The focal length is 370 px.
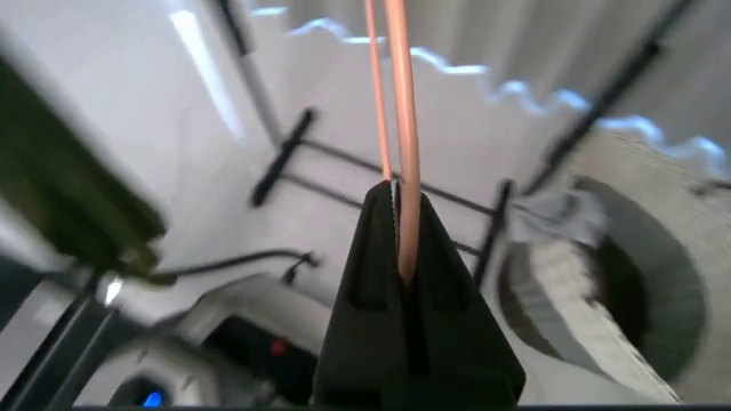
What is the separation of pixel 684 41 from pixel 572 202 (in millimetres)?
785

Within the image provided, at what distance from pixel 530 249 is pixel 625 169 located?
29.1 centimetres

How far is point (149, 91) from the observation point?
1391mm

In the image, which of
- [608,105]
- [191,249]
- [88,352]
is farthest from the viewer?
[191,249]

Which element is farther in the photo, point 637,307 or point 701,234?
point 637,307

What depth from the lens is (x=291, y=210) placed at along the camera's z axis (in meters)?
1.19

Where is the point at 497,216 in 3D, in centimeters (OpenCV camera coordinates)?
(42.2, 3.6, 113.2)

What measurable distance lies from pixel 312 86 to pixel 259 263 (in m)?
0.69

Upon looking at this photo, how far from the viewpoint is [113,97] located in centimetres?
138.0

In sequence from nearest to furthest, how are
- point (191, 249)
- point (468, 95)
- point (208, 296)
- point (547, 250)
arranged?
1. point (547, 250)
2. point (208, 296)
3. point (191, 249)
4. point (468, 95)

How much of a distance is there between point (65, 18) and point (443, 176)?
5.579 feet

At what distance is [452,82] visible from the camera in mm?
1366

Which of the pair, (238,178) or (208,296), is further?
(238,178)

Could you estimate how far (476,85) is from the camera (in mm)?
1359

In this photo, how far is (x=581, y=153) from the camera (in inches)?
30.69

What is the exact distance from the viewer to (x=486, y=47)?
50.03 inches

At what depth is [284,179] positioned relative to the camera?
4.031 ft

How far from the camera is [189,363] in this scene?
1.310 ft

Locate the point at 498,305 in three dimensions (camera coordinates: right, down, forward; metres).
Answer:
(0.391, 0.285, 1.036)

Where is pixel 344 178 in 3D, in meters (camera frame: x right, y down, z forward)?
(-0.052, -0.085, 1.224)

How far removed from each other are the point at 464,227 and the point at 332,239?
1.340 feet

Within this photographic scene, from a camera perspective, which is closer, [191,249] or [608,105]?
[608,105]

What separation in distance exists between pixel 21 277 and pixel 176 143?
95.8cm
